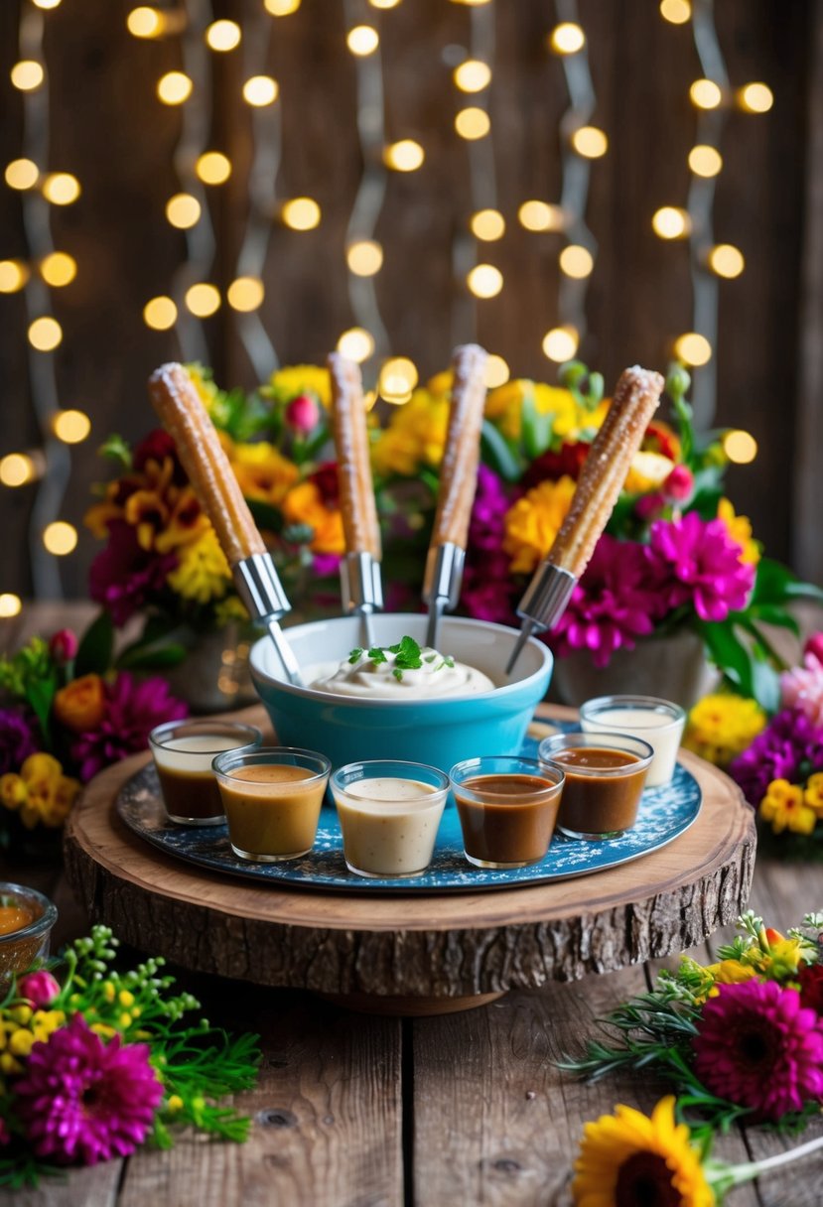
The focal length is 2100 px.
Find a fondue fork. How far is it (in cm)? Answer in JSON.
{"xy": [223, 503], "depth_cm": 123.1}
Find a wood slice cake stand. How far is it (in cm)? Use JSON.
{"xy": [413, 926], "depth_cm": 105.4}
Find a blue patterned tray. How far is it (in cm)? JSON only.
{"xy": [449, 844], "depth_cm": 115.1}
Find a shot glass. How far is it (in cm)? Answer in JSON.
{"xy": [272, 800], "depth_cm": 110.8}
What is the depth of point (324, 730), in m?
1.179
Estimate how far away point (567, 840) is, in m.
1.158
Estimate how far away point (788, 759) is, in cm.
138.5
